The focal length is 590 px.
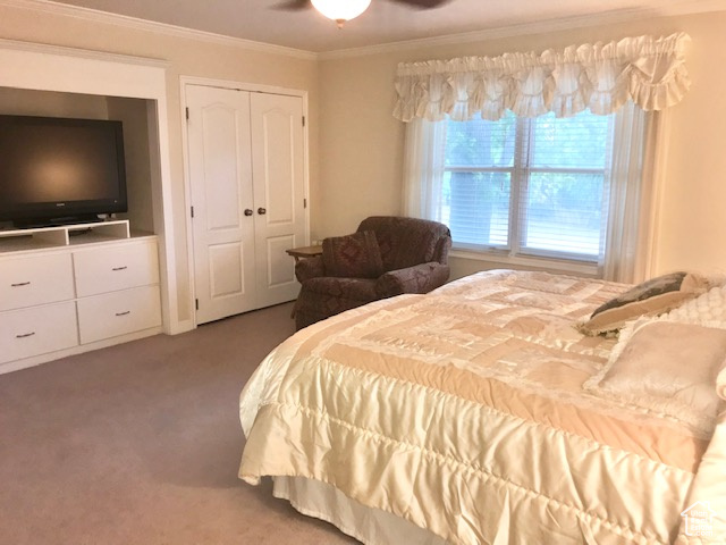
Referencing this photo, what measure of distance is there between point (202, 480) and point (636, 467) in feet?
6.18

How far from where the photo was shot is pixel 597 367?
1985mm

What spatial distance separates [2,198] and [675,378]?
4161 mm

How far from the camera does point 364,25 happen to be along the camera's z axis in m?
4.42

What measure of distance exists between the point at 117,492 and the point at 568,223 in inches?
138

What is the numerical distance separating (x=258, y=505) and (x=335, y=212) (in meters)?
3.76

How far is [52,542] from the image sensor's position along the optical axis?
88.7 inches

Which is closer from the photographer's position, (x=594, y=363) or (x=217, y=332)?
(x=594, y=363)

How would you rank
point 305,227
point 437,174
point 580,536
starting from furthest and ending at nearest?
point 305,227, point 437,174, point 580,536

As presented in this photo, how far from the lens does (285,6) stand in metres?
3.85

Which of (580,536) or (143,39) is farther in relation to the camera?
(143,39)

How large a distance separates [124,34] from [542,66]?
305 centimetres

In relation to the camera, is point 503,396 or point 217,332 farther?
point 217,332

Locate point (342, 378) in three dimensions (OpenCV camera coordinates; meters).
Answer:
(-0.08, 0.39, 2.13)

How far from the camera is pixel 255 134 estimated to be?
527cm

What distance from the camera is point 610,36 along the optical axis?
406 cm

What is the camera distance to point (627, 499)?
151 cm

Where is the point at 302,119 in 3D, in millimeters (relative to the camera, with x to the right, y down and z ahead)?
(-586, -1473, 5668)

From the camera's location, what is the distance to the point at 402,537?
2.06m

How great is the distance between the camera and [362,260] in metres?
4.87

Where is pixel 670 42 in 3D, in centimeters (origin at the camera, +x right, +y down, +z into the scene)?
(197, -147, 375)

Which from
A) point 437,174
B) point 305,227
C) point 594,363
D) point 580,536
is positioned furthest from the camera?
point 305,227

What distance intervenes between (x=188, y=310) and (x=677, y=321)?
386cm
